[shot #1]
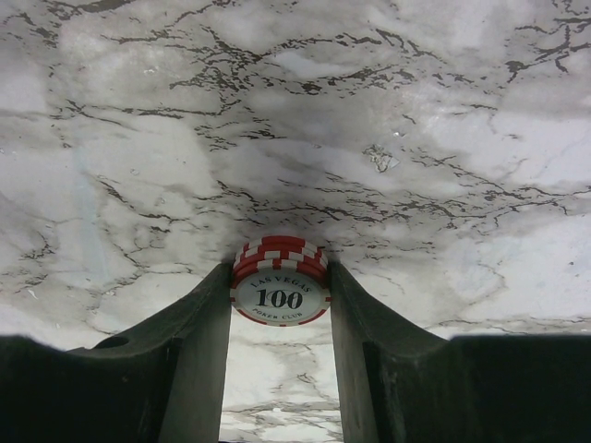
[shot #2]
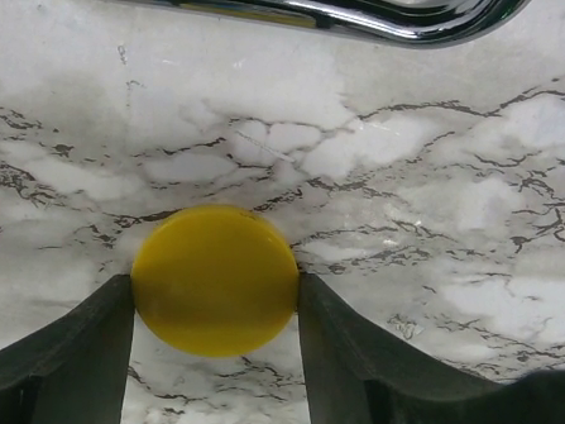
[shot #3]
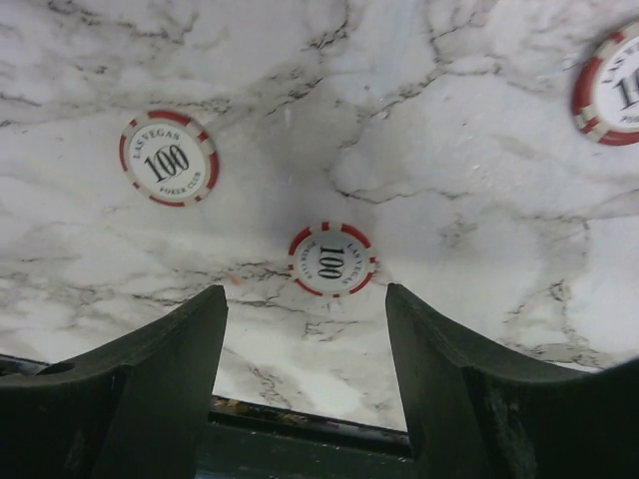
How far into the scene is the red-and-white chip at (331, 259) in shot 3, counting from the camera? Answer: 182mm.
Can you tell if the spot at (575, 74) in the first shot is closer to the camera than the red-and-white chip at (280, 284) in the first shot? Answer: Yes.
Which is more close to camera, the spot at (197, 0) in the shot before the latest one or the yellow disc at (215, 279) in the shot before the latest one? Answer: The spot at (197, 0) in the shot before the latest one.
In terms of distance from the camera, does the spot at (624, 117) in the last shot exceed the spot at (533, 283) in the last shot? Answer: No.
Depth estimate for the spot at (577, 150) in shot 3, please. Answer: 150mm.
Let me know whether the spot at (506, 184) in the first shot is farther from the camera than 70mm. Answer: Yes.
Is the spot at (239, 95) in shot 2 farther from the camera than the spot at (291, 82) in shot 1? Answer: Yes.
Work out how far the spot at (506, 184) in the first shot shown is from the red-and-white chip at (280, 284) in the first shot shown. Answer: 86mm.
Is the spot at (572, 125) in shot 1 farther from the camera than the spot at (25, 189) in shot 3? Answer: No.
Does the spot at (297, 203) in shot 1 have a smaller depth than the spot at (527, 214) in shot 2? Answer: Yes.
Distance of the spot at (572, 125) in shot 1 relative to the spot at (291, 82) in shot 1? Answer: 85mm.
